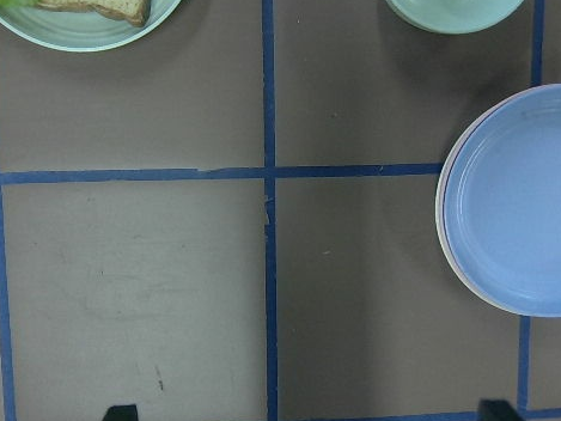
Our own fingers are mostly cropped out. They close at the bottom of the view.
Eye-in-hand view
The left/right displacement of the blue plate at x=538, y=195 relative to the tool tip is 23.7 cm to the right.
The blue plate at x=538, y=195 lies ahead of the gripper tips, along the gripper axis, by 35.3 cm.
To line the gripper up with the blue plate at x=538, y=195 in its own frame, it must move 3.7 cm up.
